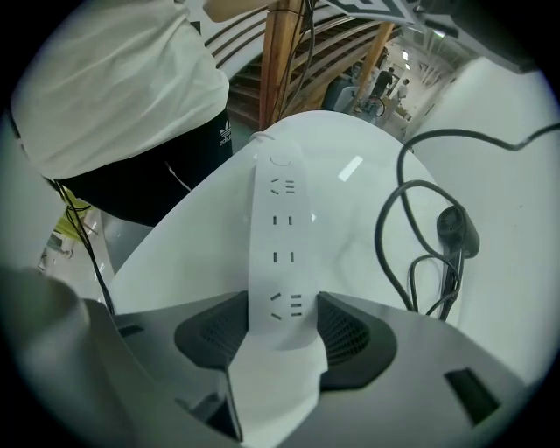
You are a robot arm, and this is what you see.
> So which is further, the surface at x=277, y=188 or the surface at x=323, y=324?
The surface at x=277, y=188
> From where the camera stands, is the surface at x=237, y=204 or the surface at x=338, y=115 closer?
The surface at x=237, y=204
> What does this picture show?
A gripper holds a white power strip over a white table, with a black corded object to the right and a person in a white top and black bottoms standing nearby.
> distance camera the long white power strip @ x=282, y=227
111 mm
> Tell me how far into the scene the surface at x=368, y=236 sits, measured from the camera.
150 mm
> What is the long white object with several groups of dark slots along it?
a power strip
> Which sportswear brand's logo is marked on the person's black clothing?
Adidas
